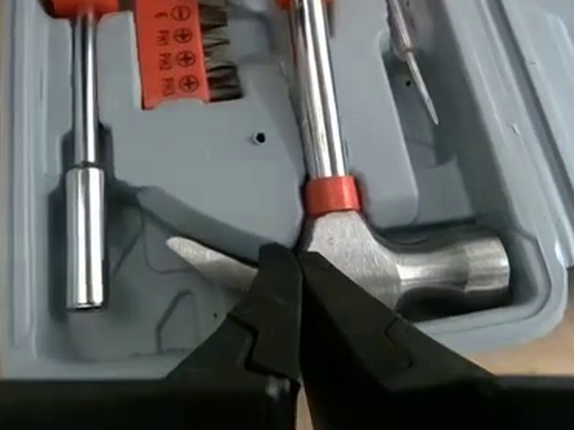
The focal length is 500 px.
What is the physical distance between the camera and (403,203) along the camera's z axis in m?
0.117

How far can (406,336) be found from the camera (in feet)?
0.234

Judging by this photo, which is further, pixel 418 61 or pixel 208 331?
pixel 418 61

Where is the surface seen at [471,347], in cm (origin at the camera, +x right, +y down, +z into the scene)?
(3.8, 2.8, 10.9)

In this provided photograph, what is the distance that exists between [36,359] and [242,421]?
82mm

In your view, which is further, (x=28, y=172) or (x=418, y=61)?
(x=418, y=61)

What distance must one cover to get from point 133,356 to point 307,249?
4.3 centimetres

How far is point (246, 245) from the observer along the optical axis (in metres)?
0.112

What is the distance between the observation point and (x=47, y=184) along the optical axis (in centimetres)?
11.0

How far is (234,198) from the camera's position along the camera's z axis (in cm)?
11.3

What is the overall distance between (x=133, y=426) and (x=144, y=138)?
8.9 cm

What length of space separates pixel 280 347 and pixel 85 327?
0.195ft

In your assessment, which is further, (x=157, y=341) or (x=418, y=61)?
(x=418, y=61)

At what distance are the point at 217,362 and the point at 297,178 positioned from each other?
61 millimetres

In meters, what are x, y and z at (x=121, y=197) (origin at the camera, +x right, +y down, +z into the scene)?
(-0.039, -0.004, 0.114)

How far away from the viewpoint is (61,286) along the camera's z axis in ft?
0.356

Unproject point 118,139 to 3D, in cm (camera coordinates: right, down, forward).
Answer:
(-3.9, -1.7, 11.3)

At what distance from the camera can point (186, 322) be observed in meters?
0.109

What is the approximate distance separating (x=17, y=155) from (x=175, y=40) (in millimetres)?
47

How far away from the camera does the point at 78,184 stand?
108 millimetres

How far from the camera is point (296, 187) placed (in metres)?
0.115
